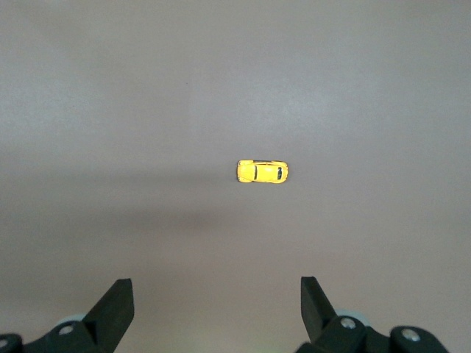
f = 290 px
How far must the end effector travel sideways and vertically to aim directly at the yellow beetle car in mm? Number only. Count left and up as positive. -44, 23
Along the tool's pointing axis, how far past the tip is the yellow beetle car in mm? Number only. 440
